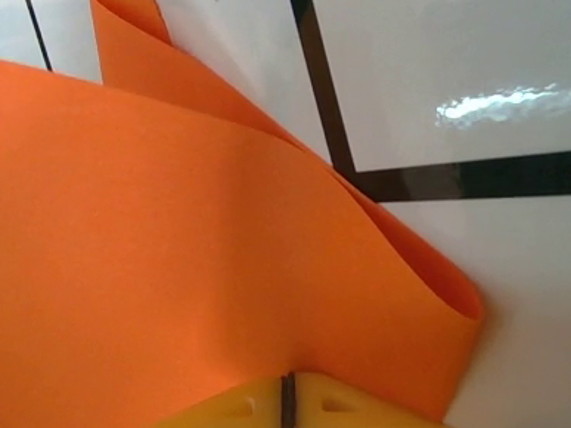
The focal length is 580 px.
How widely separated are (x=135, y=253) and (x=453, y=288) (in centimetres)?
5.3

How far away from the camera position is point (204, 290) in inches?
3.63

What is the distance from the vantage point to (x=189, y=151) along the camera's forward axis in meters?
0.086

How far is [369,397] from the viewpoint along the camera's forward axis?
81mm

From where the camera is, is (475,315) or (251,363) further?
(251,363)

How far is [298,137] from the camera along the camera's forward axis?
7.8 cm

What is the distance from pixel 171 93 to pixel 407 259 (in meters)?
0.049

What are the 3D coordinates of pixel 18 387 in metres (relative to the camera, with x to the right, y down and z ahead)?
(-0.047, 0.031, 0.103)

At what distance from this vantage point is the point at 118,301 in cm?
9.9

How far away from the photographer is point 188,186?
0.088m

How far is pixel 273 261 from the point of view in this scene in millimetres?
84

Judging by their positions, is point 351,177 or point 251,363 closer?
point 351,177

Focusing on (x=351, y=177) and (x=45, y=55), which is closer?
(x=351, y=177)

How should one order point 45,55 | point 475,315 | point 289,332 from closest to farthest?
point 475,315
point 289,332
point 45,55

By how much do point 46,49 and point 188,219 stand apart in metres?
0.082

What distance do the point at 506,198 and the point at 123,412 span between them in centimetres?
7.8

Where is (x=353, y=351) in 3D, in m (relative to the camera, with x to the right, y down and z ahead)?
(0.009, 0.019, 0.080)

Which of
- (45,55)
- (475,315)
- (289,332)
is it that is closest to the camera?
(475,315)

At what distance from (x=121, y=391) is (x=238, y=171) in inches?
1.90

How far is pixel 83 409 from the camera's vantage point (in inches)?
4.11

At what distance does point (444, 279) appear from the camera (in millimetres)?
66

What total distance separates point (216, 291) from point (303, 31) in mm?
42

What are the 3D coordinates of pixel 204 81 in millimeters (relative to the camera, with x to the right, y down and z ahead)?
(-12, -20, 88)
